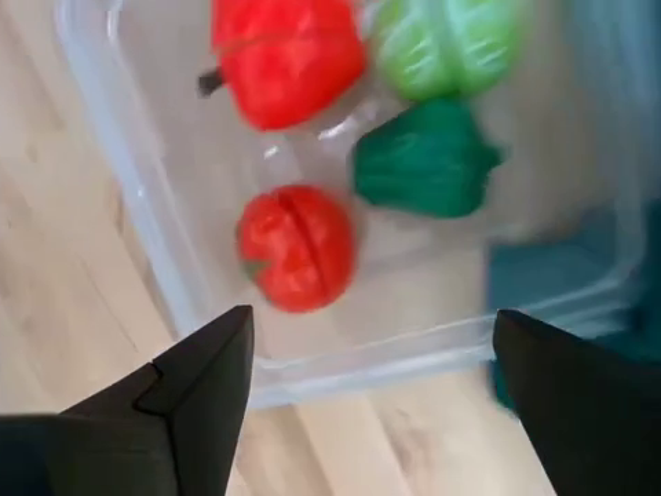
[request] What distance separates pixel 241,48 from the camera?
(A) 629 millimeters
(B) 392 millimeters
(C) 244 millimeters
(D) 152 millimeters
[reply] (D)
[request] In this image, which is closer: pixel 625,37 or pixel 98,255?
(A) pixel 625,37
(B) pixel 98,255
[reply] (A)
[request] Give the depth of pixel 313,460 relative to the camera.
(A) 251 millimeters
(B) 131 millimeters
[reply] (A)
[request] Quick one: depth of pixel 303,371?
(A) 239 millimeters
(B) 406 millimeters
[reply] (A)
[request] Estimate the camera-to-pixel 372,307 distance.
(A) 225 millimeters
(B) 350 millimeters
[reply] (A)
